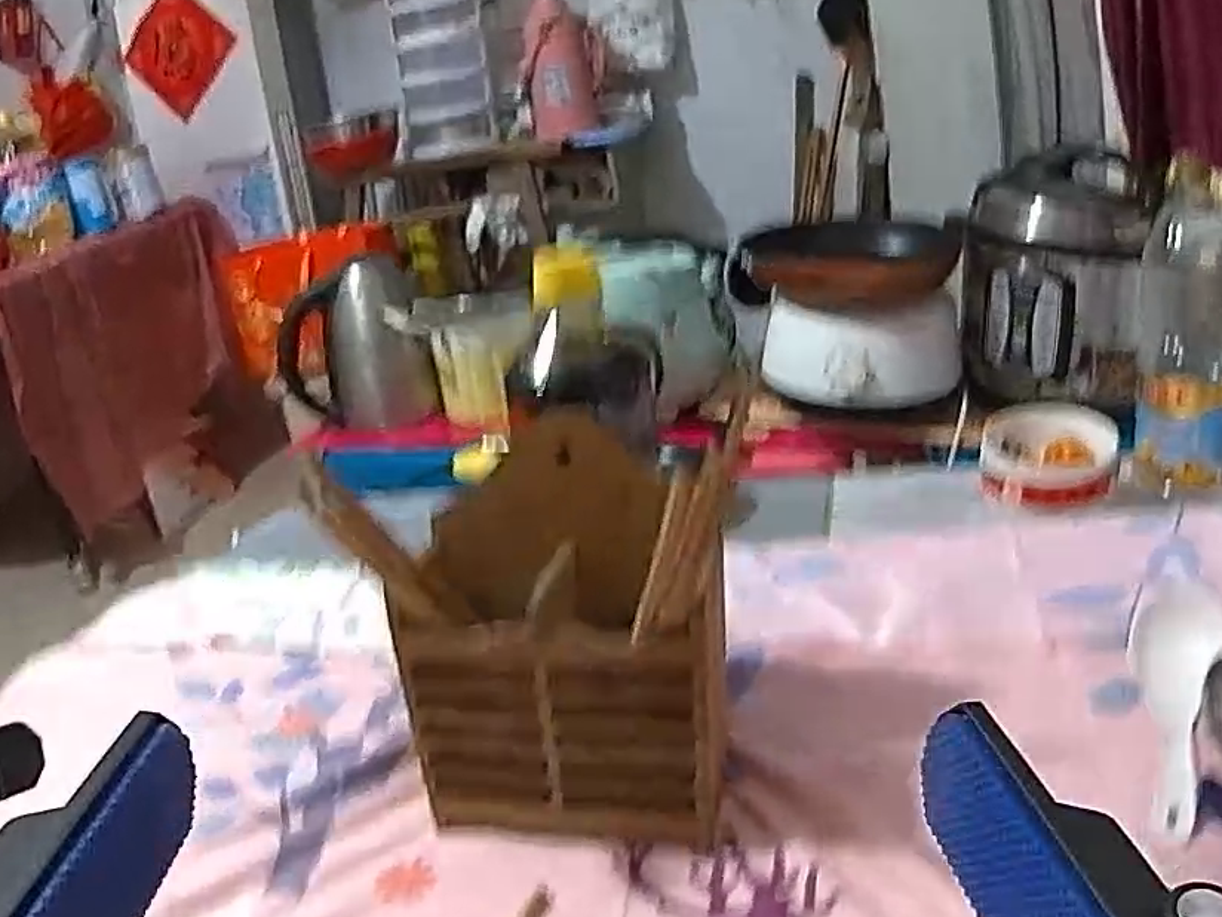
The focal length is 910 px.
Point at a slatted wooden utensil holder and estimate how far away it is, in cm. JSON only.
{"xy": [545, 720], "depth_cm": 40.1}
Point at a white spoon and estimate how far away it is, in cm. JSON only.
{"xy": [1179, 634], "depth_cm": 44.0}
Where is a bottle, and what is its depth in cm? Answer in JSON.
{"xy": [1196, 352], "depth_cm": 60.5}
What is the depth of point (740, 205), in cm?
245.7
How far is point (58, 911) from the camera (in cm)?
7.6
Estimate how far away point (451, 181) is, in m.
2.241
